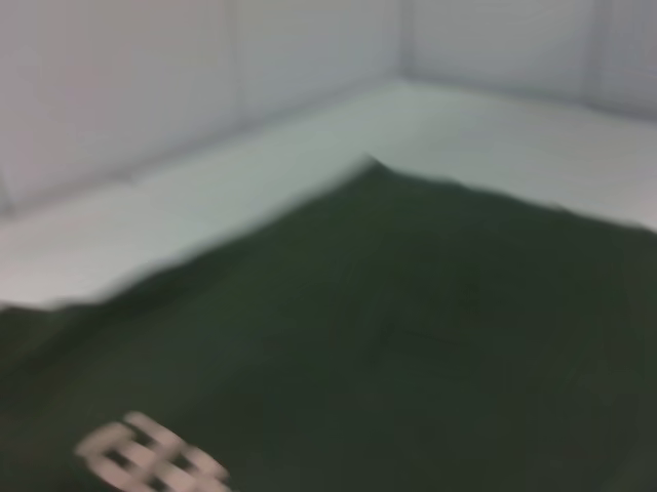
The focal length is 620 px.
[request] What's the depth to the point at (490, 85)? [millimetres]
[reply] Roughly 1085 millimetres from the viewpoint.
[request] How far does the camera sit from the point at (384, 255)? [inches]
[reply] Somewhere near 24.9 inches.
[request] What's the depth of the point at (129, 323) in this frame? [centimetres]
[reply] 56.5 centimetres or so.
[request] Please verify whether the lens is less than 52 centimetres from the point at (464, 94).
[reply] No
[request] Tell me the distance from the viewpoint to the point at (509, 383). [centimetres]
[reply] Approximately 46.0 centimetres.
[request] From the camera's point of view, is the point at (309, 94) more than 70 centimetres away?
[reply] Yes
